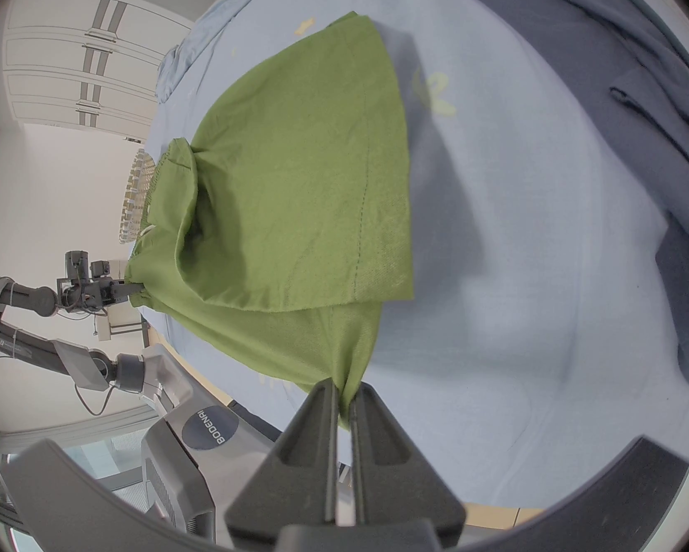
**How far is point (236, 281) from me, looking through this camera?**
It's 164 mm away.

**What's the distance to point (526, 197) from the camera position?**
I'd estimate 80 mm.

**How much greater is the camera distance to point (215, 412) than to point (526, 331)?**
It's 152 mm deeper.

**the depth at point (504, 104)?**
Around 80 mm.

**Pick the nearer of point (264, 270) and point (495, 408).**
Point (495, 408) is nearer.

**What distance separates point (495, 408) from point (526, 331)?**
They're about 43 mm apart.

